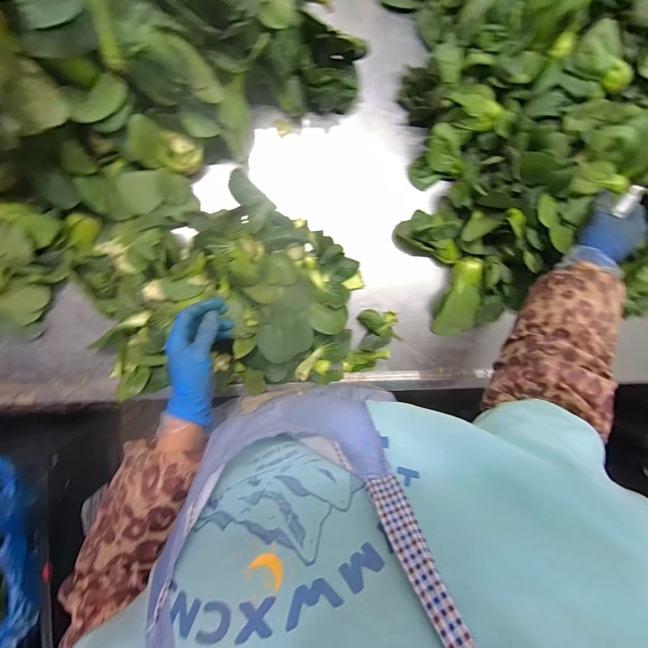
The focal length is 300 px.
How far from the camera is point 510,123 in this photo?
429mm

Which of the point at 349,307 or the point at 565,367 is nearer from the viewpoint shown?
the point at 565,367

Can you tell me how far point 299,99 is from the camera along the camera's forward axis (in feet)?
1.44

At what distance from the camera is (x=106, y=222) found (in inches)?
17.61

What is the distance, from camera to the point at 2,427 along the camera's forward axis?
24.22 inches

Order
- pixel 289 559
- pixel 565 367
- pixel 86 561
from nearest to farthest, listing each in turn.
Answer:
pixel 289 559 → pixel 86 561 → pixel 565 367

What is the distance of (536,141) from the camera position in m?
0.41

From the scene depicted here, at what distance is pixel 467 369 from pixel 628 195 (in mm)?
335

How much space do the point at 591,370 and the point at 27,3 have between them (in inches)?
27.78

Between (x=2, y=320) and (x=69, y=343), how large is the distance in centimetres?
8.4

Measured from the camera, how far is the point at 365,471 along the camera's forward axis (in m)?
0.24

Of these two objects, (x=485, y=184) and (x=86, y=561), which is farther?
(x=485, y=184)

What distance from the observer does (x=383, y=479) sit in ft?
0.76

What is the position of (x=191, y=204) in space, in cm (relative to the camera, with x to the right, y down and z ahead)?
(-20.6, -18.7, 46.3)

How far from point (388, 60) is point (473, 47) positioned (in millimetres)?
127

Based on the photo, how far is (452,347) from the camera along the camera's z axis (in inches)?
20.90

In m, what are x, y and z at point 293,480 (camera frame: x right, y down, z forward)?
(-0.026, 0.130, 0.245)

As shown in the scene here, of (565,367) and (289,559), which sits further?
(565,367)

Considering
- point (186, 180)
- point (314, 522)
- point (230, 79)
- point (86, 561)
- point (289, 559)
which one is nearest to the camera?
point (289, 559)

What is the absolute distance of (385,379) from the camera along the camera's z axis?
521 mm

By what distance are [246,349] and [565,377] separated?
1.317ft

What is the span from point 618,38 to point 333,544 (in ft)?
2.12

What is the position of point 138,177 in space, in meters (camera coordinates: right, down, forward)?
(-0.256, -0.202, 0.408)
